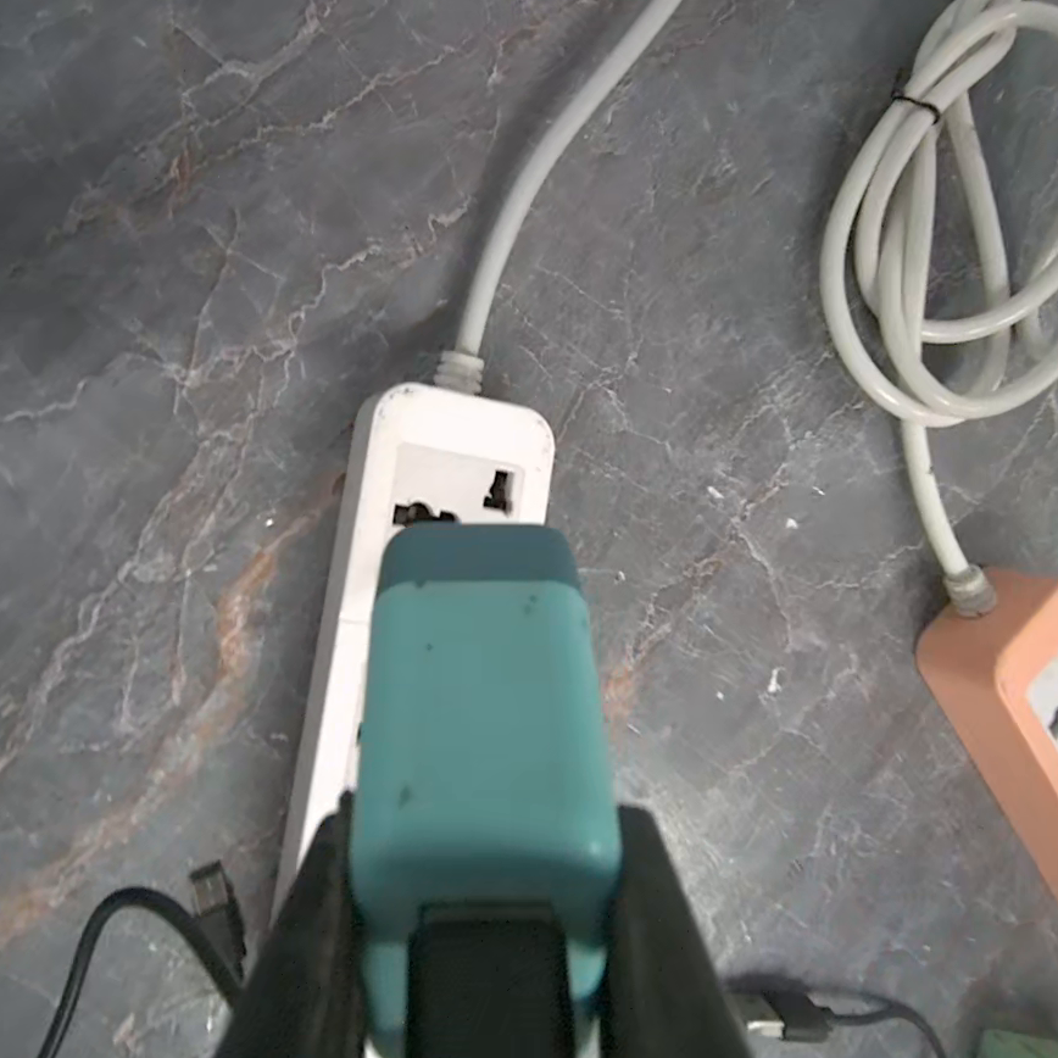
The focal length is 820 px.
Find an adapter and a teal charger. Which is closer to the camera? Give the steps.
Adapter: at (1028, 671), depth ≈ 25.1 cm
Teal charger: at (484, 813), depth ≈ 7.5 cm
Compare the depths: 7.5 < 25.1
Closer to the camera: teal charger
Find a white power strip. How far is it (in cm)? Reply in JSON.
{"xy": [451, 457], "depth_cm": 20.5}
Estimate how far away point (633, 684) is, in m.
0.247
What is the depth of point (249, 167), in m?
0.225
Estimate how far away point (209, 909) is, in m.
0.210
